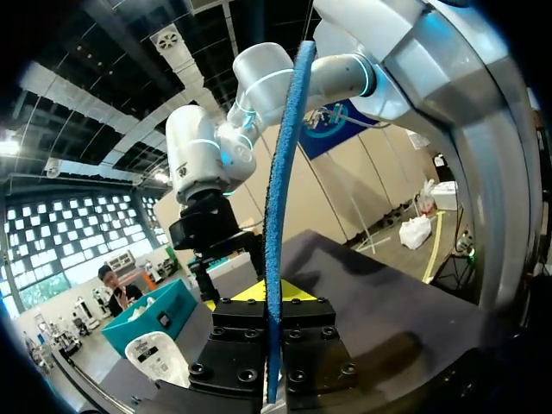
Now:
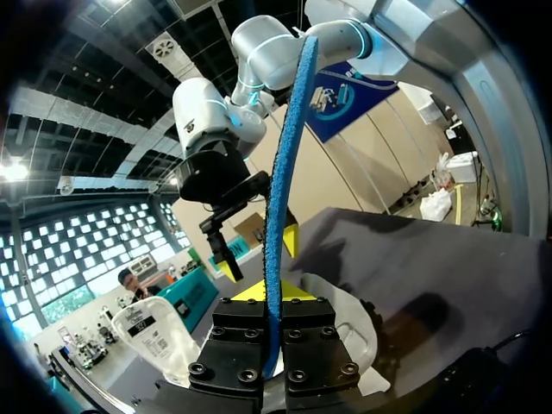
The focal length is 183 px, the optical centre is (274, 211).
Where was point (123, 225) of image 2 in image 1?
[104, 215]
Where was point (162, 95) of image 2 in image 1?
[158, 88]
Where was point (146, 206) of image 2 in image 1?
[128, 198]
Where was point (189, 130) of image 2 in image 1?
[181, 174]
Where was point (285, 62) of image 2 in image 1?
[285, 102]
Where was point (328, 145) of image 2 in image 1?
[315, 162]
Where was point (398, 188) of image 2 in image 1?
[380, 209]
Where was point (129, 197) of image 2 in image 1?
[113, 188]
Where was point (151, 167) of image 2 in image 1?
[138, 160]
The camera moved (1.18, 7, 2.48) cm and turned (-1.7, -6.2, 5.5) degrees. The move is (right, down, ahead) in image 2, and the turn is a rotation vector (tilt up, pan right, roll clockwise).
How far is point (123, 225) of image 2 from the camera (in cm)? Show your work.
Match in image 1: (104, 215)
Lens distortion: too large to triangulate
Estimated depth ≈ 539.8 cm
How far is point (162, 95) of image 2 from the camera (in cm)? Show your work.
Match in image 1: (158, 88)
Lens distortion: too large to triangulate
Estimated depth ≈ 362.9 cm
